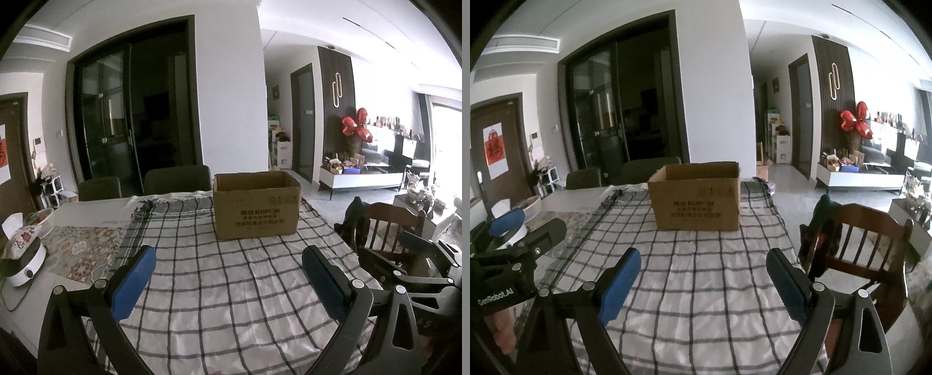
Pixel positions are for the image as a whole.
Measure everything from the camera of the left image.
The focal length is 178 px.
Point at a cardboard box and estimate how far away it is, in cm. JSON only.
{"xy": [256, 205], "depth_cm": 44.4}
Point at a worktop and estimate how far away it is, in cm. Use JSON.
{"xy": [95, 214], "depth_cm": 67.0}
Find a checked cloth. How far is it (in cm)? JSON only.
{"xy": [219, 288], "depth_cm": 33.7}
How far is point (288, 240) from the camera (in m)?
0.467
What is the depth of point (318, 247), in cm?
42.1
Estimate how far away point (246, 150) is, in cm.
153.9
